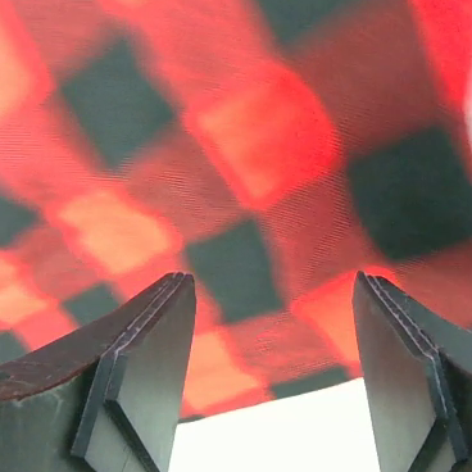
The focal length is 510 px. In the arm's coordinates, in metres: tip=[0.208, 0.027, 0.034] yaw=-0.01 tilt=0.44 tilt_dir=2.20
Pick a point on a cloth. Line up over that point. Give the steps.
Cloth: at (118, 98)
Where the gripper would land: (287, 232)
Gap right in the image: about -0.056 m
Gap up in the image: about 0.042 m
Image right, in the arm's axes = (cos(yaw), sin(yaw)) = (cos(-0.01), sin(-0.01)) = (1.000, -0.010)
Image up, in the arm's axes = (-sin(yaw), cos(yaw)) = (0.010, 1.000)
Move = gap right * image right + gap up * image up = -0.056 * (1.000, -0.010) + 0.042 * (0.010, 1.000) = (-0.056, 0.043) m
Target = tip + move = (0.208, 0.027) + (-0.056, 0.043) = (0.152, 0.070) m
Length of the move = sqrt((-0.056)^2 + 0.043^2) = 0.071 m
Lined up to begin with (within 0.02 m)? 0.071 >= 0.02, so no
